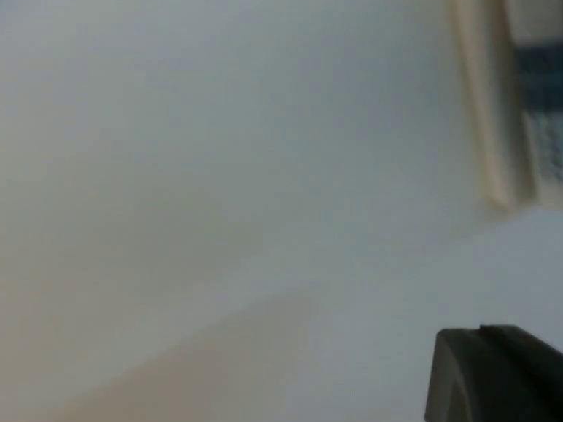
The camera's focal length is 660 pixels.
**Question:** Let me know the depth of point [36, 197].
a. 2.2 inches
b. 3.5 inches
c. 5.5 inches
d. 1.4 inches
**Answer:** c

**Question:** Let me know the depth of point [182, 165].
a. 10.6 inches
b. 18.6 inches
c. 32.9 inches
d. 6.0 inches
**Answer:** d

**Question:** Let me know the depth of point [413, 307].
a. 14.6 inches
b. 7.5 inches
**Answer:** b

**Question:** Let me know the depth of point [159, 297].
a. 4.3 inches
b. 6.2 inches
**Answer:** b

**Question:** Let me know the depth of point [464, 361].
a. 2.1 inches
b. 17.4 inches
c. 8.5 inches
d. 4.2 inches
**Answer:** d

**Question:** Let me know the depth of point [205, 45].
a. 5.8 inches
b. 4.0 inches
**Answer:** a

